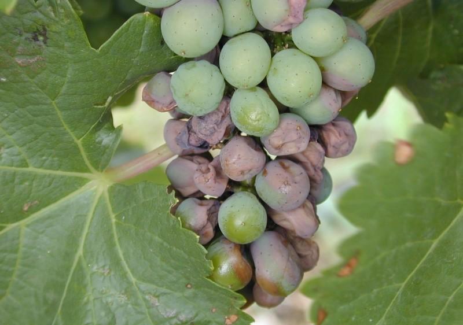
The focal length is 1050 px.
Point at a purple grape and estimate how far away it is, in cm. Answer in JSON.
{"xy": [276, 264], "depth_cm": 28.6}
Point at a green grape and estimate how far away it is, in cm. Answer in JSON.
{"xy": [348, 66], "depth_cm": 27.0}
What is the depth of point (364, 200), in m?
0.286
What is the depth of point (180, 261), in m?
0.291
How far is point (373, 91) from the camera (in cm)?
35.6
